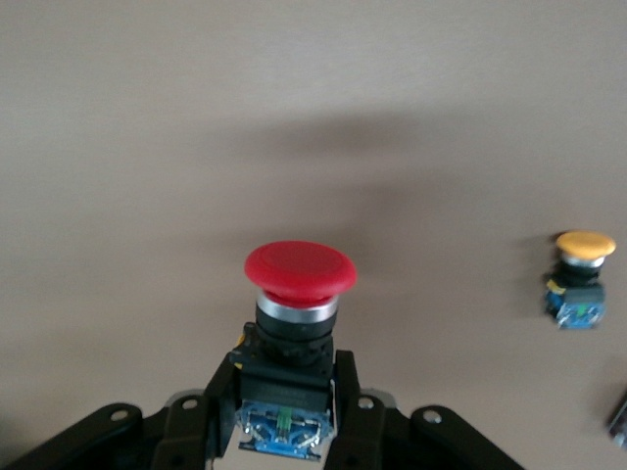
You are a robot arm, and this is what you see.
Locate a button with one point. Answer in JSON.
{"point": [299, 327]}

